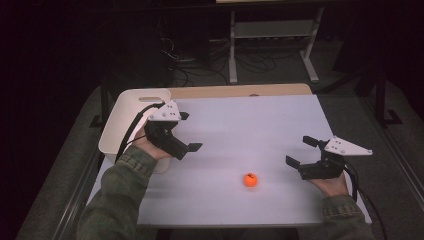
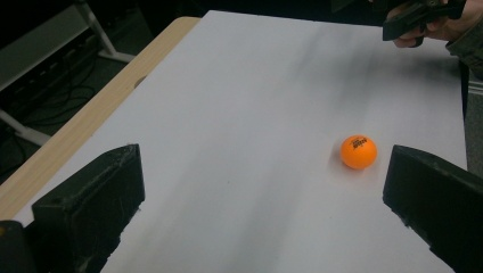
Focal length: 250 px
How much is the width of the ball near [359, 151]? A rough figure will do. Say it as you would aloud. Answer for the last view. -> Four centimetres
